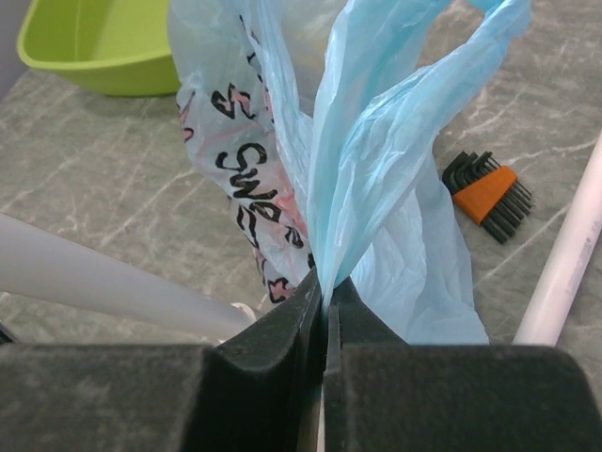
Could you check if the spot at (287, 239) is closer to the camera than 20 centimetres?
No

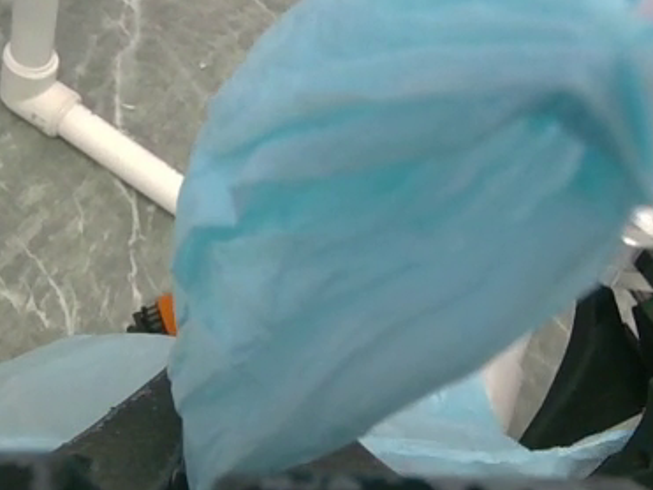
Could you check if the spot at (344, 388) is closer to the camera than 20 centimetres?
Yes

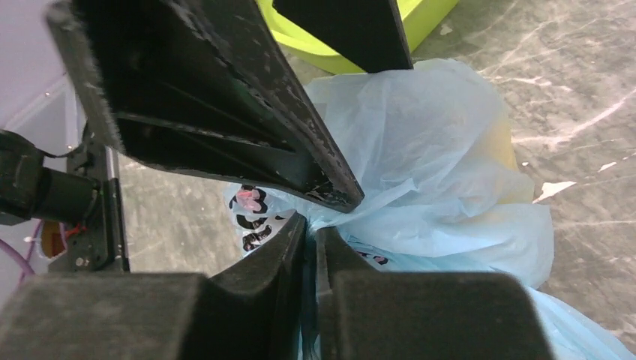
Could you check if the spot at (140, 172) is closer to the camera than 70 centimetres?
Yes

